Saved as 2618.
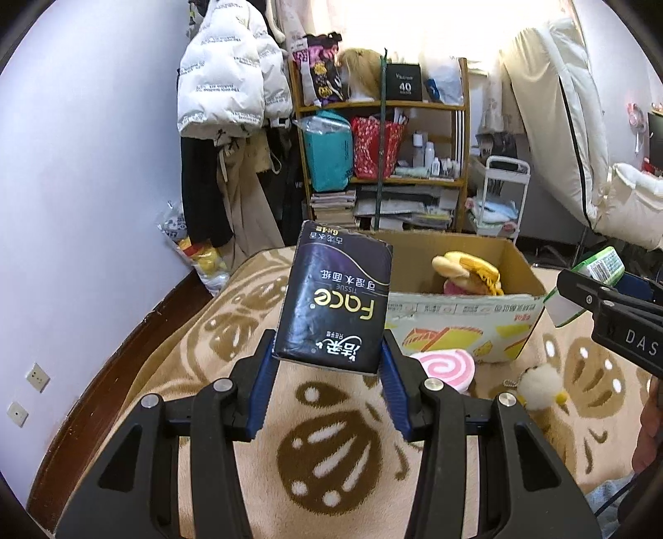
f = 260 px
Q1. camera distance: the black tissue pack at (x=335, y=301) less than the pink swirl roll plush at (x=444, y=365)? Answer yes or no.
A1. Yes

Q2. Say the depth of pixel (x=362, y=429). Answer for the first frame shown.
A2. 23.3 cm

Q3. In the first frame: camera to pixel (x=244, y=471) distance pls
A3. 19.5 cm

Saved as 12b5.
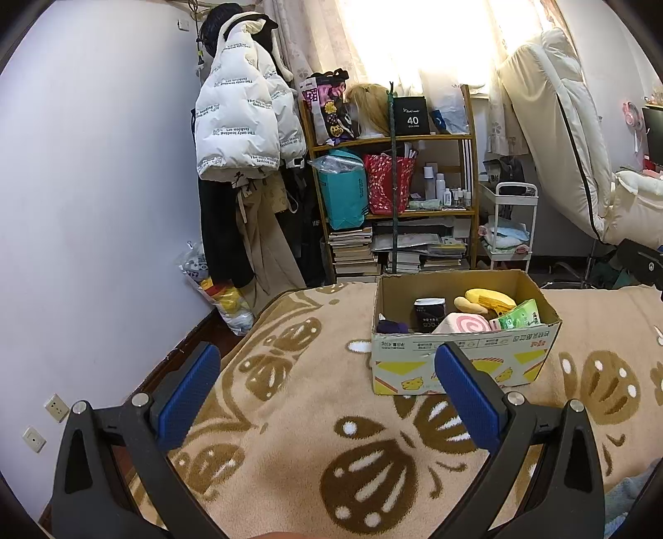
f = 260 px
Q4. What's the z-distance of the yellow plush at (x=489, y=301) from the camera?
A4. 29.2 cm

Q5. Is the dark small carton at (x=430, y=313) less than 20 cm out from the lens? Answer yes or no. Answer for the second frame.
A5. No

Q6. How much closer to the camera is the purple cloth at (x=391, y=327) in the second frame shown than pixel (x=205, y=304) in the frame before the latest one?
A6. 86.2 cm

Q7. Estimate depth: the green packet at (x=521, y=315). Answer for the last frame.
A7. 24.9 cm

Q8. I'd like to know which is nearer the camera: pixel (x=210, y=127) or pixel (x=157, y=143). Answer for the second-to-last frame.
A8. Pixel (x=210, y=127)

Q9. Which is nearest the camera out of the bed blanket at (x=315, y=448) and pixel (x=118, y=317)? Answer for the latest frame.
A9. The bed blanket at (x=315, y=448)

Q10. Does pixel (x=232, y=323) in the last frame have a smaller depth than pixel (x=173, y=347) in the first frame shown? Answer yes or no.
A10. No

